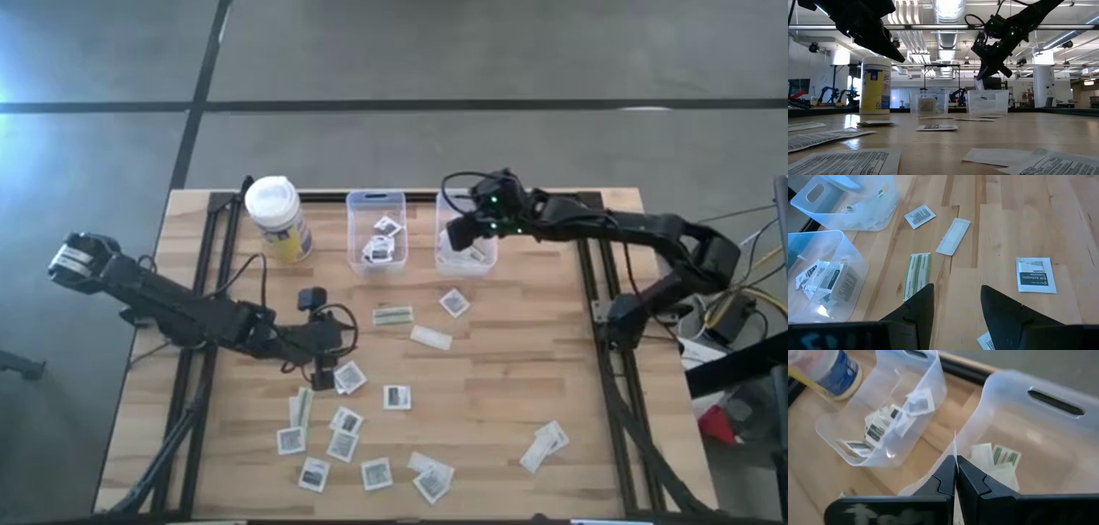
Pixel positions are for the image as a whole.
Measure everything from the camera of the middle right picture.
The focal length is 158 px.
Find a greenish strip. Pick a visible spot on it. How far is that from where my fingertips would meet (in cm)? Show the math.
Where the fingertips would meet: pixel (959, 291), depth ≈ 11.0 cm
Greenish strip: pixel (917, 274), depth ≈ 27.2 cm
Ahead = object depth - fingertip depth = 27.2 - 11.0 = 16.2 cm
Right of the fingertips ≈ -5.8 cm
Down from the fingertips ≈ -0.1 cm
Distance = √(ahead² + right² + down²) = √(16.2² + (-5.8)² + (-0.1)²) = 17.2 cm
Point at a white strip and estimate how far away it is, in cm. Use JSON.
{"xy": [953, 235], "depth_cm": 30.2}
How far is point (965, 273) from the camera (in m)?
0.257
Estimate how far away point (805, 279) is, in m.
0.298
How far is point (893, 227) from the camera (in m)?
0.346
